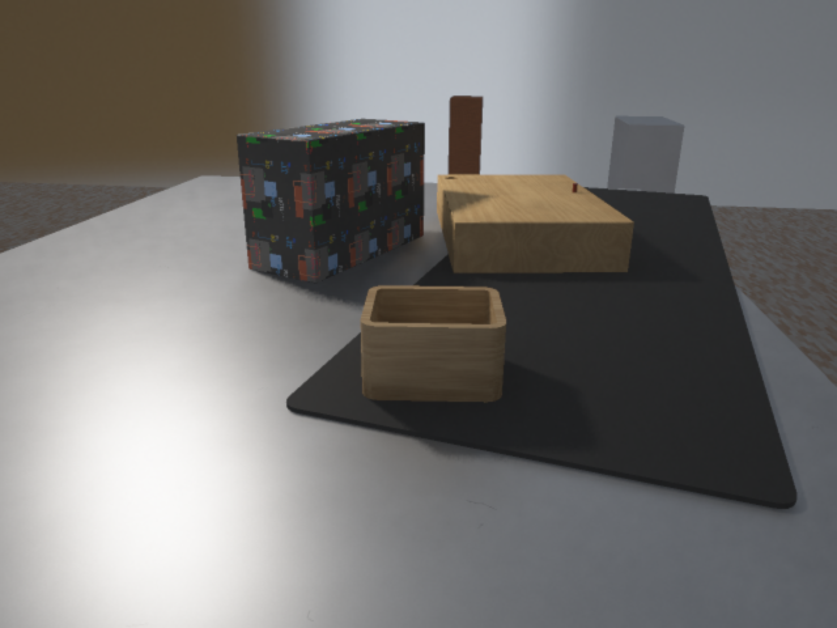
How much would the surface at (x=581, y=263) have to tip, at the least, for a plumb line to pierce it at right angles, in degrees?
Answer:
90
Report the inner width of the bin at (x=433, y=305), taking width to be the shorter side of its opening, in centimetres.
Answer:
4.9
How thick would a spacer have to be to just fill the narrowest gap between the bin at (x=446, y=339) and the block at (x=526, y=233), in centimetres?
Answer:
14.5
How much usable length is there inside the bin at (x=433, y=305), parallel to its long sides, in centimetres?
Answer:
6.1
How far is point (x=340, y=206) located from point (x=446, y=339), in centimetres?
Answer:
22.4
